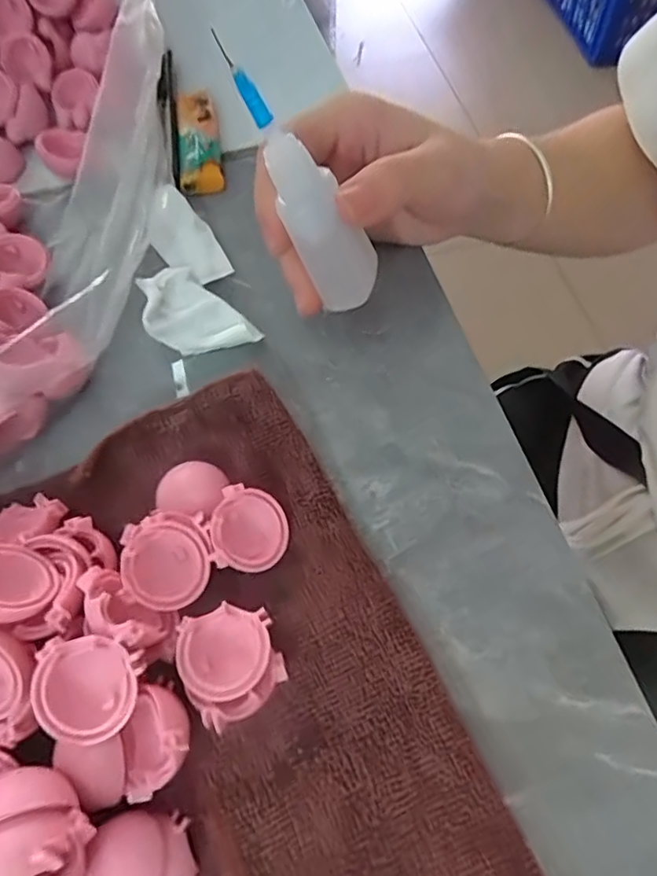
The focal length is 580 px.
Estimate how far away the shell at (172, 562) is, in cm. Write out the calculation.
Opposite edges: (163, 512), (163, 612)
Physical size ≈ 3.5 cm
Size in the image = 612 − 512 = 100 px
Distance from the camera = focal length × physical size ÷ size in the image = 580 × 3.5 ÷ 100 = 20.3 cm
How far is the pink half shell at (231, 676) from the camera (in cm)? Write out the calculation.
Opposite edges: (211, 612), (251, 716)
Physical size ≈ 3.7 cm
Size in the image = √((251 − 211)² + (716 − 612)²) = 111 px
Distance from the camera = focal length × physical size ÷ size in the image = 580 × 3.7 ÷ 111 = 19.3 cm
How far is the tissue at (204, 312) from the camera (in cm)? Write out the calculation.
Opposite edges: (136, 282), (263, 338)
Physical size ≈ 6.5 cm
Size in the image = √((263 − 136)² + (338 − 282)²) = 139 px
Distance from the camera = focal length × physical size ÷ size in the image = 580 × 6.5 ÷ 139 = 27.1 cm
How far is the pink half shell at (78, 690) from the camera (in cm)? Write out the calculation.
Opposite edges: (30, 690), (138, 690)
Physical size ≈ 3.2 cm
Size in the image = 138 − 30 = 108 px
Distance from the camera = focal length × physical size ÷ size in the image = 580 × 3.2 ÷ 108 = 17.2 cm
